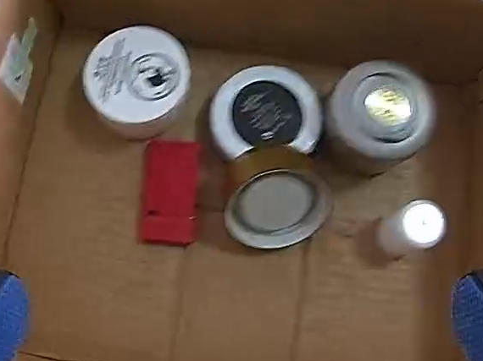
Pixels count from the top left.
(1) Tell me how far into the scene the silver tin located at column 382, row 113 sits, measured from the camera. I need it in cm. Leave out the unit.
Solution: 31.9
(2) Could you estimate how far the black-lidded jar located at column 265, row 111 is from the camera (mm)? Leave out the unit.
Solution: 348
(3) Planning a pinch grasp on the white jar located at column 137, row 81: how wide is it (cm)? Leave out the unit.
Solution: 7.1
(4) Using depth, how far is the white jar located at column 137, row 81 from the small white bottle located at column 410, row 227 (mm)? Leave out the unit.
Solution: 196
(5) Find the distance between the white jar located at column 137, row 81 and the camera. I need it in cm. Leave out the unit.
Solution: 32.9
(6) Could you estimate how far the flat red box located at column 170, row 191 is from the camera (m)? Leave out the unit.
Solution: 0.339
